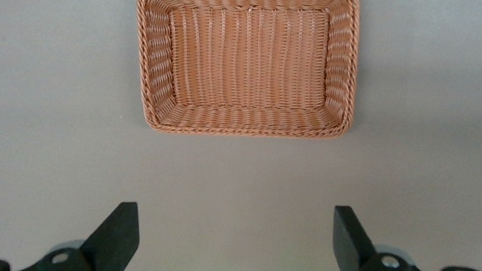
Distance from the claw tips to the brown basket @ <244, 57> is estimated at 17.3 in.
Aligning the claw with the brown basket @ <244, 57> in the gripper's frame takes 0.5 in left and 3.8 in up.
